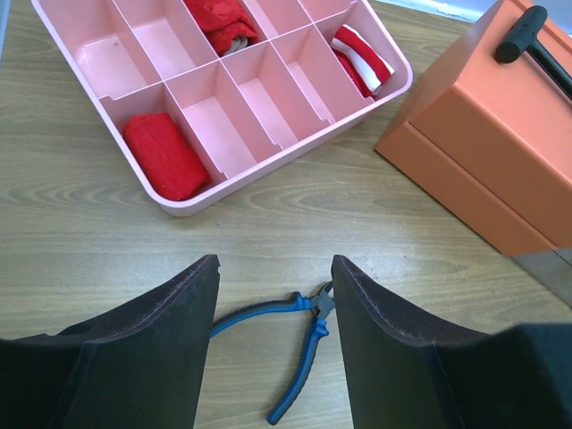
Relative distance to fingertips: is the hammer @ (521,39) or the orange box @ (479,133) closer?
orange box
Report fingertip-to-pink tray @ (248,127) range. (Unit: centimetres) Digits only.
24.6
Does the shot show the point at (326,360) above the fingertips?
no
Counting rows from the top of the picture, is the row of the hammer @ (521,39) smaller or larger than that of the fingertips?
smaller
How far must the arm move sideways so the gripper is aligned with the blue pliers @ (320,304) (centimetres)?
right: 4.0
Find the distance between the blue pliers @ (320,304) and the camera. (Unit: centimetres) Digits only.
36.6
